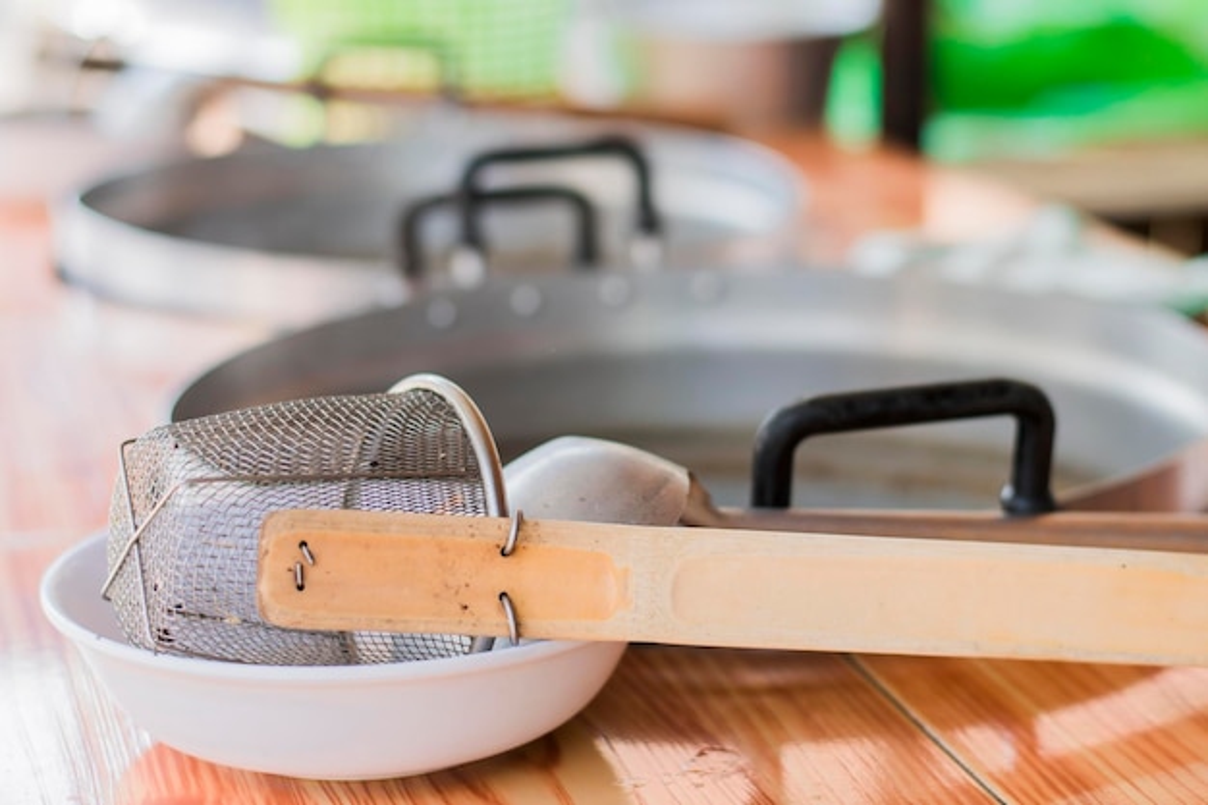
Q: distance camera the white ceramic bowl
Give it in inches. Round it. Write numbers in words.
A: Thirty-one inches.
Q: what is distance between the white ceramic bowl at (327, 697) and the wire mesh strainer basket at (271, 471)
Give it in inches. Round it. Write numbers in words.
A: Three inches.
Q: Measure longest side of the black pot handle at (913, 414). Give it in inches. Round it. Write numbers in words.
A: Four inches.
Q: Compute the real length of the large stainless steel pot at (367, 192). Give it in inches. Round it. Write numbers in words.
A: Twenty inches.
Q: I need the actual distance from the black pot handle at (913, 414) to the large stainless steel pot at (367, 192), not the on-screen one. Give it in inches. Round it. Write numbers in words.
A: Thirty-nine inches.
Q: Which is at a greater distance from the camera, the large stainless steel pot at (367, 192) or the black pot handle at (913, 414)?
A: The large stainless steel pot.
